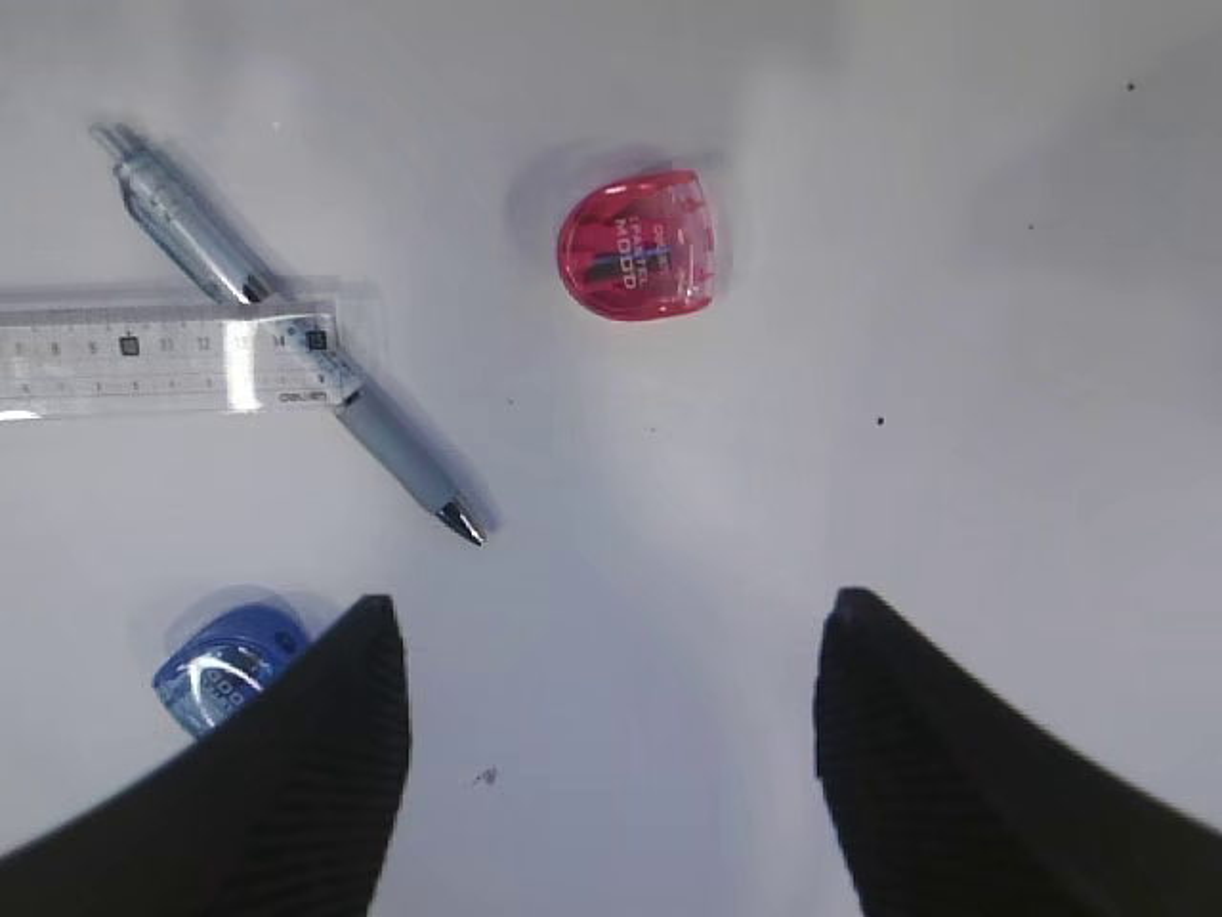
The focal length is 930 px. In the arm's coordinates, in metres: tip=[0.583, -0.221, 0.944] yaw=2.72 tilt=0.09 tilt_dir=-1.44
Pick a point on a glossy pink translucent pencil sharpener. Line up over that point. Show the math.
Glossy pink translucent pencil sharpener: at (634, 253)
Spot straight below the gripper: (621, 332)
Error right in the image ≈ 0.003 m
Error up in the image ≈ 0.024 m
Image right, in the arm's axes = (cos(yaw), sin(yaw)) = (cos(2.72), sin(2.72)) = (-0.912, 0.409)
Image up, in the arm's axes = (-sin(yaw), cos(yaw)) = (-0.409, -0.912)
Move = error right * image right + error up * image up = 0.003 * (-0.912, 0.409) + 0.024 * (-0.409, -0.912) = (-0.013, -0.021) m
Target = tip + move = (0.583, -0.221) + (-0.013, -0.021) = (0.570, -0.242) m
Distance to move = sqrt((-0.013)^2 + (-0.021)^2) = 0.025 m
Lined up before moving (within 0.02 m)? 0.025 >= 0.02, so no
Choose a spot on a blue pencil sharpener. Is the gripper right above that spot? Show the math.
Blue pencil sharpener: at (243, 650)
Spot straight below the gripper: (621, 332)
Error right in the image ≈ -0.105 m
Error up in the image ≈ -0.086 m
Image right, in the arm's axes = (cos(yaw), sin(yaw)) = (cos(2.72), sin(2.72)) = (-0.912, 0.409)
Image up, in the arm's axes = (-sin(yaw), cos(yaw)) = (-0.409, -0.912)
Move = error right * image right + error up * image up = -0.105 * (-0.912, 0.409) + (-0.086) * (-0.409, -0.912) = (0.131, 0.035) m
Target = tip + move = (0.583, -0.221) + (0.131, 0.035) = (0.714, -0.186) m
Distance to move = sqrt(0.131^2 + 0.035^2) = 0.136 m
Lined up (within 0.02 m)? 0.136 >= 0.02, so no
